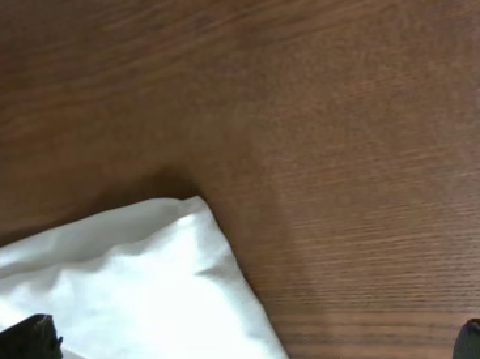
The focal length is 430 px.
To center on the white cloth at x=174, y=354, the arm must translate left.
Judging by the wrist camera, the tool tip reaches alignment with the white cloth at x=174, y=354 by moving down.
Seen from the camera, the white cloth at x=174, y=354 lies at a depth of 26.2 cm.
